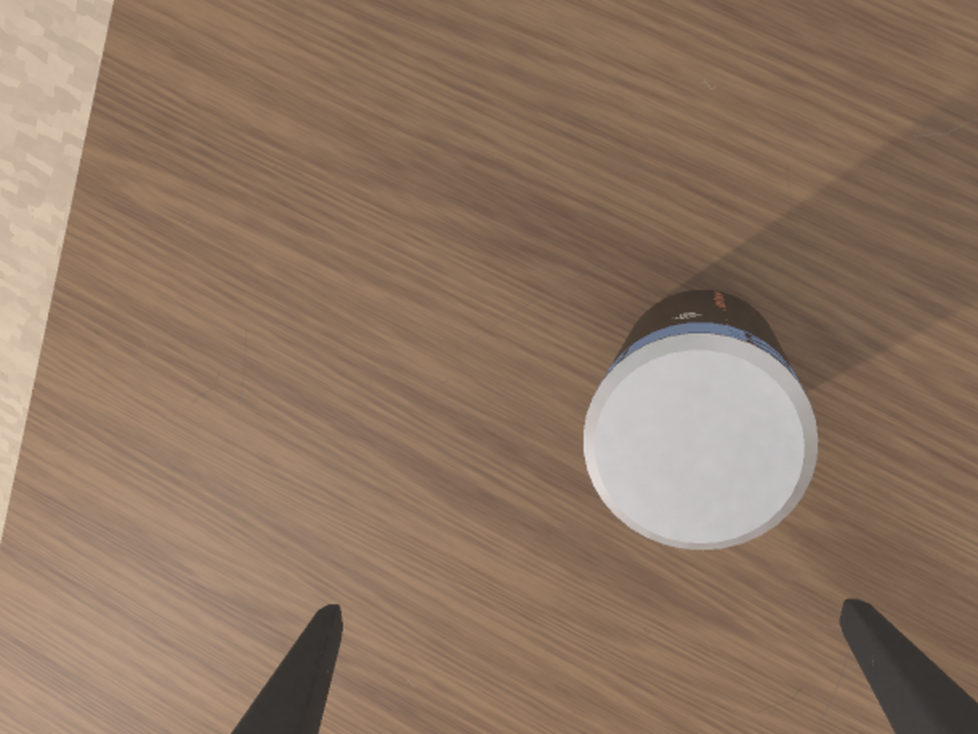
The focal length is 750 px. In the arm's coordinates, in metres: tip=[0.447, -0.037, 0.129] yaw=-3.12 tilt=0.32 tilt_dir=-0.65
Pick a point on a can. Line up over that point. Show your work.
Can: pixel (701, 425)
Where the gripper would land: (655, 381)
Error right in the image ~ 0.013 m
Error up in the image ~ -0.012 m
Image right, in the arm's axes = (cos(yaw), sin(yaw)) = (cos(-3.12), sin(-3.12)) = (-1.000, -0.022)
Image up, in the arm's axes = (-sin(yaw), cos(yaw)) = (0.022, -1.000)
Move = error right * image right + error up * image up = 0.013 * (-1.000, -0.022) + (-0.012) * (0.022, -1.000) = (-0.013, 0.012) m
Target = tip + move = (0.447, -0.037) + (-0.013, 0.012) = (0.434, -0.025) m
Distance to move = sqrt((-0.013)**2 + 0.012**2) = 0.018 m
Lined up already (within 0.02 m)? 0.018 < 0.02, so yes
